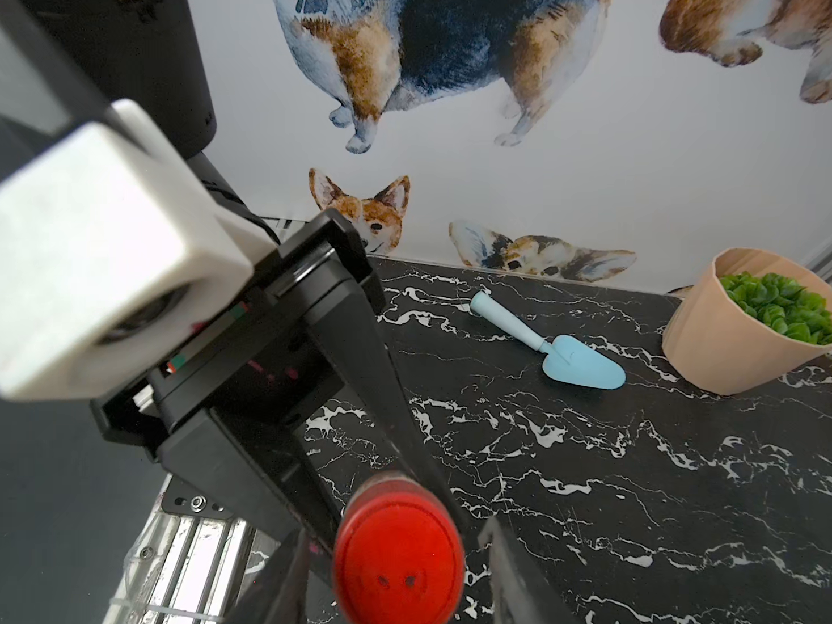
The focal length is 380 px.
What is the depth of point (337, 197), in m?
0.564
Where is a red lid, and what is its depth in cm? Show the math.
Position in the image: (397, 567)
Edges: (333, 559), (464, 559)
Size in pixels = 464 - 333 = 131 px
Real size: about 3.0 cm
Distance from the camera = focal length * real size / size in pixels = 380 * 3.0 / 131 = 8.7 cm
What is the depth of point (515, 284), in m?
0.557
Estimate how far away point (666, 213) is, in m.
0.519
